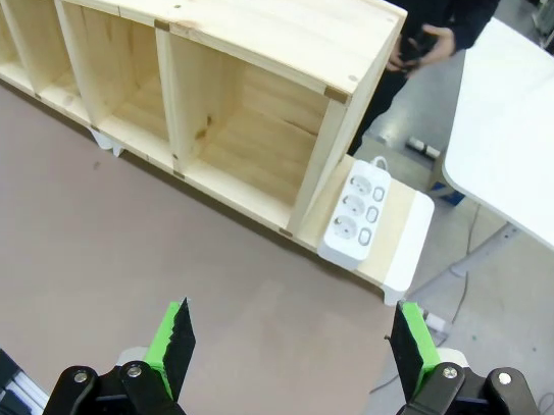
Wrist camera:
(1) Tell me how far into the scene the surface at [392, 149] sits, measured from the camera. Give it in mm. Number only.
Solution: 2057
(2) When you look at this photo, can you tell me which of the two, the surface at [394, 118] or the white power strip at [358, 209], is positioned farther away from the camera that took it?
Solution: surface at [394, 118]
(3) Taking depth into account, what's the distance between the surface at [394, 118] and the white power strip at [358, 209] in mm? Number only.
Solution: 1846
(4) what is distance of the surface at [244, 121] to the camera
Give it in mm. Number only.
Solution: 625
(5) Give me the depth of the surface at [380, 390]. Give it in mm. Number only.
Solution: 1354
